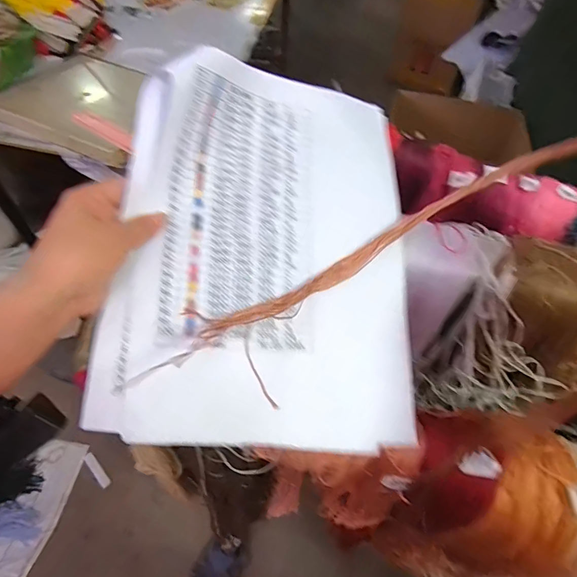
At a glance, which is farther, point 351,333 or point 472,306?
point 472,306

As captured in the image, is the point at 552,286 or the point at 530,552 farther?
the point at 552,286

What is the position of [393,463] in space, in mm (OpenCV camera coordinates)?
(77, 130, 293)

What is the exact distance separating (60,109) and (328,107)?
1.258 m

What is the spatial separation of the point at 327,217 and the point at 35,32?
1.465 m

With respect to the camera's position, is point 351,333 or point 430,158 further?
point 430,158

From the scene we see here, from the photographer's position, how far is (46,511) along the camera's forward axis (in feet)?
3.611

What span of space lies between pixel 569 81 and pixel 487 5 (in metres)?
1.394

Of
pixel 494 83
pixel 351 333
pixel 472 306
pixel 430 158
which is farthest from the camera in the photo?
pixel 494 83

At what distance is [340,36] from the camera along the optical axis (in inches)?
98.80

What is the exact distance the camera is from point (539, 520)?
284 mm

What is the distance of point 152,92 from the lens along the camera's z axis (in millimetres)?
294

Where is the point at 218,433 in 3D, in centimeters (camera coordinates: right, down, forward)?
(-5.0, 10.4, 28.1)

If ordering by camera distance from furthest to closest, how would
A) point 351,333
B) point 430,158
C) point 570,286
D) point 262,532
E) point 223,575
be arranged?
point 262,532
point 223,575
point 430,158
point 570,286
point 351,333

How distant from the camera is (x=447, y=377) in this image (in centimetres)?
44.3

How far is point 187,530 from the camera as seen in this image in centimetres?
109.8

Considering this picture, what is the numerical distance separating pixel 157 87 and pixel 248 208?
107mm

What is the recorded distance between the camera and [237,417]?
0.286m

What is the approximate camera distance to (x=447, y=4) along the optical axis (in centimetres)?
224.1

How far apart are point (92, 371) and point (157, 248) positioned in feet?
0.329

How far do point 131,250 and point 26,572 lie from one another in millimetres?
1212

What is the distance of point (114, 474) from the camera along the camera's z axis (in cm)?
118.3

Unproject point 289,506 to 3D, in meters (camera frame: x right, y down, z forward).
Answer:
(0.000, 0.413, 0.742)
